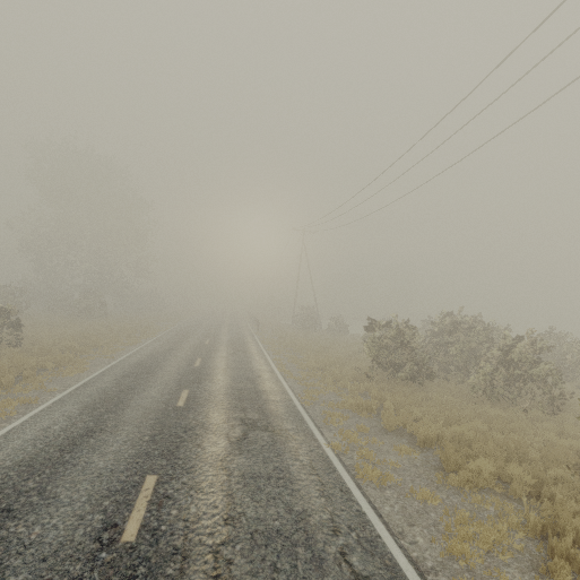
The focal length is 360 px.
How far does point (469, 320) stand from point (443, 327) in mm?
1908

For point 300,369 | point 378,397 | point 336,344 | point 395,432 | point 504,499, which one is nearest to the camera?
point 504,499

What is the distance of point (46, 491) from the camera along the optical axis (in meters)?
5.71

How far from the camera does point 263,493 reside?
19.7 ft

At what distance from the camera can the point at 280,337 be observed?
2803 cm

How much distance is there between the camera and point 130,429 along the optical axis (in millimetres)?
8445

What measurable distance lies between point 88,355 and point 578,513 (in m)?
19.7

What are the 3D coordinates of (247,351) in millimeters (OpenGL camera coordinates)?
(-2575, -3826, -21825)

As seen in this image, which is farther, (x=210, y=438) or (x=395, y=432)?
(x=395, y=432)

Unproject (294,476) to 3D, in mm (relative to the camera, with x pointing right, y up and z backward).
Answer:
(93, -3607, -6699)

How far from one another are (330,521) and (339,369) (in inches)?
495

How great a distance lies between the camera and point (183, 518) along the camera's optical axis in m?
5.16

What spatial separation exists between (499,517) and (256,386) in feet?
29.2

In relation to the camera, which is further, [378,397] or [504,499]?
[378,397]

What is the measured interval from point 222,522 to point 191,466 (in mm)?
1880

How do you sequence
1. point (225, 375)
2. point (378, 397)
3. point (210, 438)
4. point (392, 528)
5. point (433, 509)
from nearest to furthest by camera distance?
point (392, 528)
point (433, 509)
point (210, 438)
point (378, 397)
point (225, 375)

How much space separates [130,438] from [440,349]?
14.3 m

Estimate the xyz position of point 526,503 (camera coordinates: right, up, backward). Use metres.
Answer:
(4.22, -3.84, -6.07)

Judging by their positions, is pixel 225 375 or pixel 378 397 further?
pixel 225 375

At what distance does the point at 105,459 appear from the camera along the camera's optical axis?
686 cm
